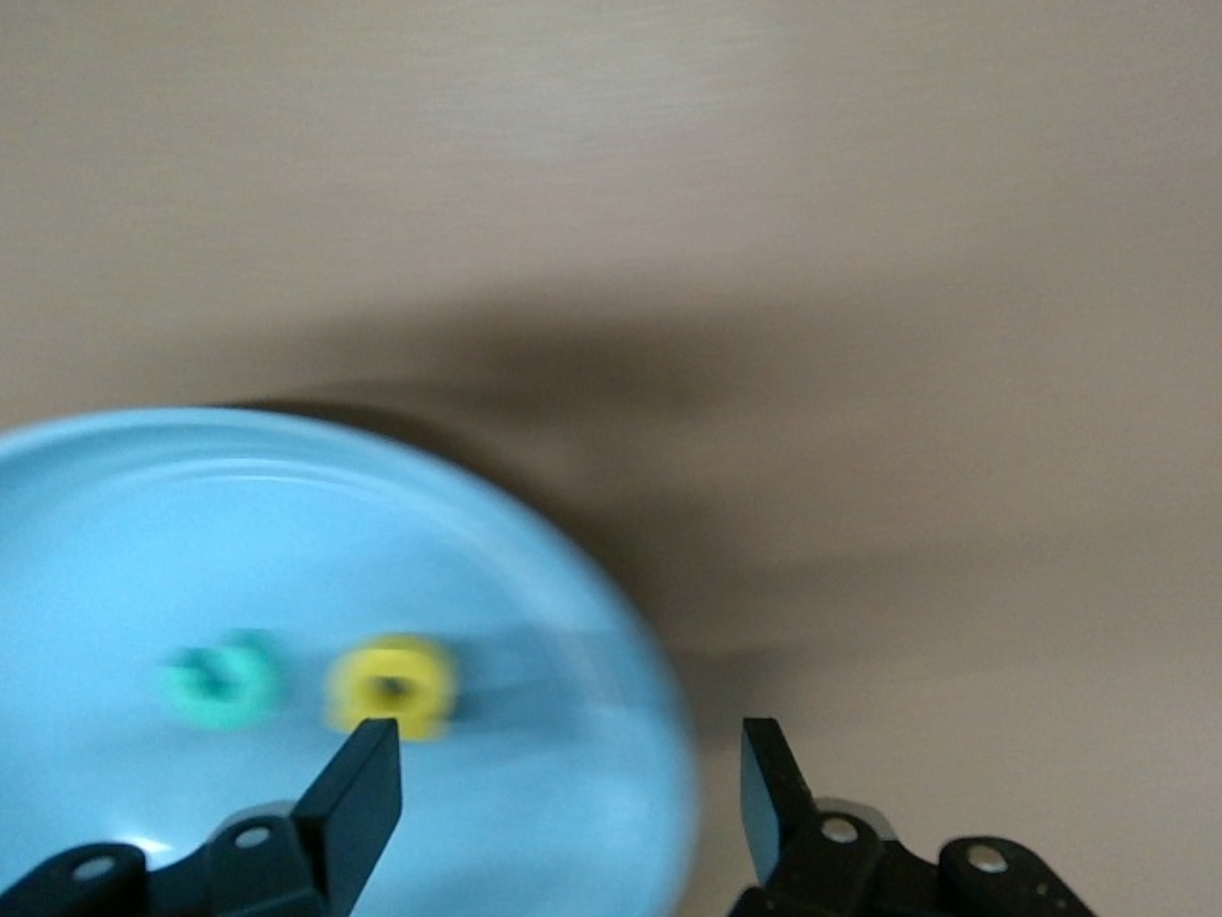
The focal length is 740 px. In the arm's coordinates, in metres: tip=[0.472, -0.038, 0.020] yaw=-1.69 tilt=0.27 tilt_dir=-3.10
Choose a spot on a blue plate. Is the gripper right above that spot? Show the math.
Blue plate: pixel (115, 518)
Where the gripper would land: (571, 693)
Offset right in the picture: about -0.100 m
Offset up in the picture: about 0.048 m
Picture right, in the arm's axes = (cos(yaw), sin(yaw)) = (cos(-1.69), sin(-1.69)) = (-0.119, -0.993)
Picture up, in the arm's axes = (-sin(yaw), cos(yaw)) = (0.993, -0.119)
Move = offset right * picture right + offset up * picture up = -0.100 * (-0.119, -0.993) + 0.048 * (0.993, -0.119) = (0.060, 0.094) m
New position = tip + move = (0.472, -0.038) + (0.060, 0.094) = (0.532, 0.056) m
Length of the move = sqrt(0.060^2 + 0.094^2) = 0.112 m
Lined up (within 0.02 m)? 0.112 >= 0.02, so no
